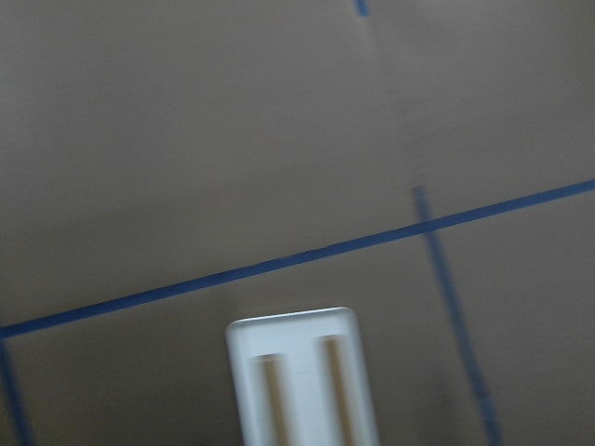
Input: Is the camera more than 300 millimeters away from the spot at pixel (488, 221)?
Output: yes
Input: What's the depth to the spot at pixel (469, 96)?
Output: 40.6 centimeters
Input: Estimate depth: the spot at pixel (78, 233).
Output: 38.7 centimeters
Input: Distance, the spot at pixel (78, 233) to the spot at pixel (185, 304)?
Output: 11.5 centimeters
